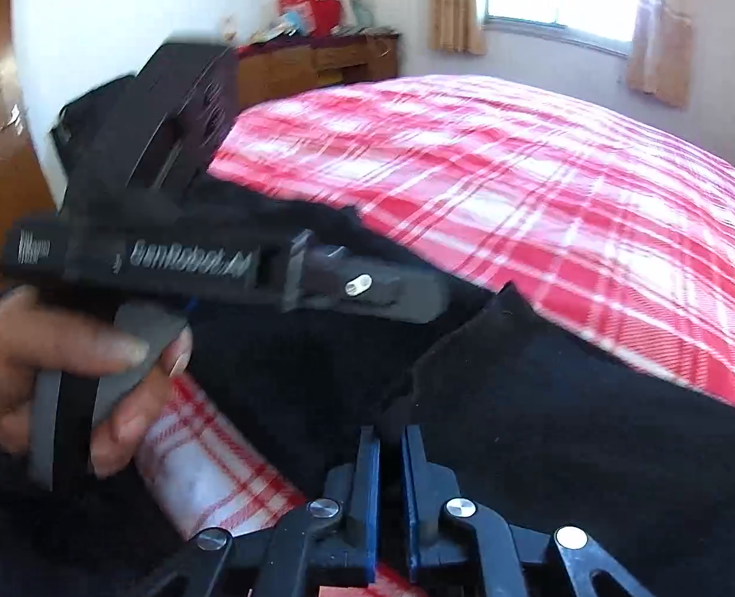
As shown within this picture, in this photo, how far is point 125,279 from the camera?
0.078 m

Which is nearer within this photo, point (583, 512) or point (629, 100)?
point (583, 512)

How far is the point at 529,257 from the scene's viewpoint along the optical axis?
0.256 meters

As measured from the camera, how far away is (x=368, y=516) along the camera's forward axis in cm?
7.1

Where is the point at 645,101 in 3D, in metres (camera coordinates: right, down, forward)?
(1.508, -1.172, 1.360)

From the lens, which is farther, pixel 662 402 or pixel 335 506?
pixel 662 402

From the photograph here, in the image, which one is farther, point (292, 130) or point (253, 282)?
point (292, 130)

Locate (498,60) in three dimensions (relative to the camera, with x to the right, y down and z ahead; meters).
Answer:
(0.803, -1.559, 1.861)

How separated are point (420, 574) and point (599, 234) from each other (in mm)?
326

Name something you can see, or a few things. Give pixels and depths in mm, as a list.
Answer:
- black pants [589,442]: 119 mm
- bed [589,181]: 382 mm

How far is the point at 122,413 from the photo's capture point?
0.101 meters

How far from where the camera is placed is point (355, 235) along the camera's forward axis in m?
0.249

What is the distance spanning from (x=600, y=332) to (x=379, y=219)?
0.641 ft

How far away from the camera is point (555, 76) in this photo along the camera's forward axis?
1681 mm

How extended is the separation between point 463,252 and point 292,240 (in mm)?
202

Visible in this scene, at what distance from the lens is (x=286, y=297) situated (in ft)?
0.282

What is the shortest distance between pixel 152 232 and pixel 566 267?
262 mm

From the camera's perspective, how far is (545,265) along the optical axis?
0.811 ft
